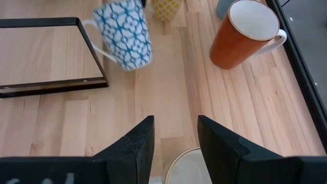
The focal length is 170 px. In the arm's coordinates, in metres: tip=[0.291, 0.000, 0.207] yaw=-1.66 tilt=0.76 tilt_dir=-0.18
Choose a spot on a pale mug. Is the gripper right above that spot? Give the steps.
Pale mug: pixel (188, 164)
Spot straight below the gripper: (159, 147)
Offset right in the picture ≈ 0.056 m
Offset up in the picture ≈ -0.029 m
Picture right, in the arm's axes = (cos(yaw), sin(yaw)) = (cos(-1.66), sin(-1.66)) = (-0.089, -0.996)
Picture up, in the arm's axes = (-sin(yaw), cos(yaw)) = (0.996, -0.089)
Move = offset right × picture right + offset up × picture up = 0.056 × (-0.089, -0.996) + (-0.029) × (0.996, -0.089) = (-0.034, -0.053) m
New position = tip + move = (0.291, 0.000) + (-0.034, -0.053) = (0.257, -0.053) m
Length of the move = √((-0.034)² + (-0.053)²) = 0.063 m
Lined up (within 0.02 m)? 0.063 ≥ 0.02, so no
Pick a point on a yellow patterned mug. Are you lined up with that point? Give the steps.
Yellow patterned mug: pixel (166, 7)
Spot straight below the gripper: (159, 147)
Offset right in the picture ≈ 0.007 m
Offset up in the picture ≈ 0.288 m
Picture right, in the arm's axes = (cos(yaw), sin(yaw)) = (cos(-1.66), sin(-1.66)) = (-0.089, -0.996)
Picture up, in the arm's axes = (-sin(yaw), cos(yaw)) = (0.996, -0.089)
Move = offset right × picture right + offset up × picture up = 0.007 × (-0.089, -0.996) + 0.288 × (0.996, -0.089) = (0.286, -0.033) m
New position = tip + move = (0.291, 0.000) + (0.286, -0.033) = (0.577, -0.033) m
Length of the move = √(0.286² + (-0.033)²) = 0.288 m
Lined up (within 0.02 m)? 0.288 ≥ 0.02, so no
